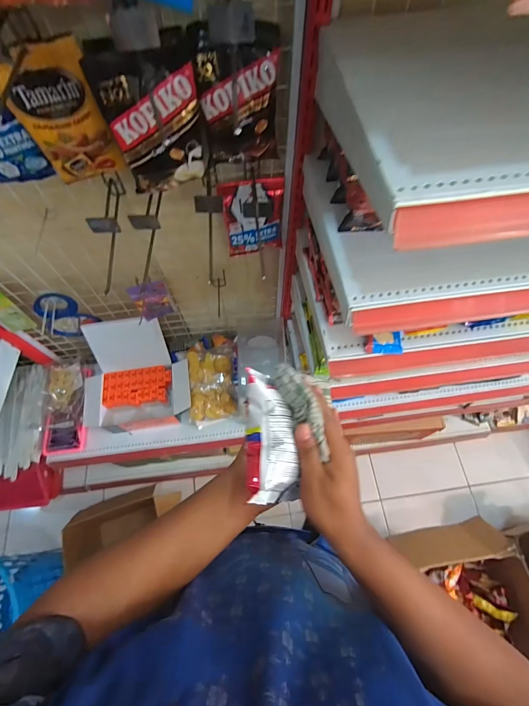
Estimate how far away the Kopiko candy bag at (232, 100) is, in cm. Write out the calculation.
Endpoints: (256, 20), (258, 160)
Physical span ≈ 21.7 cm
Span in pixels = √((258 - 256)² + (160 - 20)²) = 140 px
Focal length ≈ 340 px
Distance = focal length · physical span / span in pixels = 340 · 21.7 / 140 = 52.7 cm
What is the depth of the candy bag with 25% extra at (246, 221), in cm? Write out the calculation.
Endpoints: (248, 179), (248, 253)
Physical span ≈ 16.4 cm
Span in pixels = 253 - 179 = 74 px
Distance = focal length · physical span / span in pixels = 340 · 16.4 / 74 = 75.4 cm
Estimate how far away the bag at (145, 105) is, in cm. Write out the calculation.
Endpoints: (101, 39), (151, 190)
Physical span ≈ 23.6 cm
Span in pixels = √((151 - 101)² + (190 - 39)²) = 159 px
Distance = focal length · physical span / span in pixels = 340 · 23.6 / 159 = 50.5 cm
